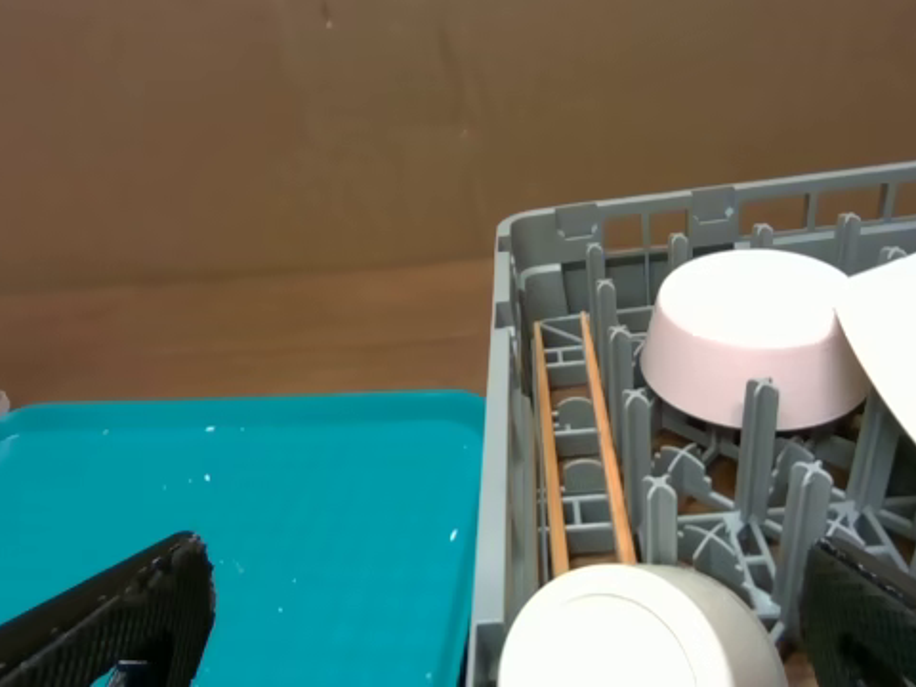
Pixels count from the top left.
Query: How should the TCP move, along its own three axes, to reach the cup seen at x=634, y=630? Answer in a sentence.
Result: I can touch the cup seen at x=634, y=630 with my fingertips by moving 3.0 centimetres right, 4.7 centimetres down and 2.9 centimetres forward.
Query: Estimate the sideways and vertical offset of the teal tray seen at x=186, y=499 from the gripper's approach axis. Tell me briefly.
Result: The gripper should go 19.6 centimetres left and 17.2 centimetres down.
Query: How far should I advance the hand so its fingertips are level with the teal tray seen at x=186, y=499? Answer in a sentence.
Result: Along the gripper's pointing direction, the teal tray seen at x=186, y=499 lies ahead of the fingertips by 22.9 centimetres.
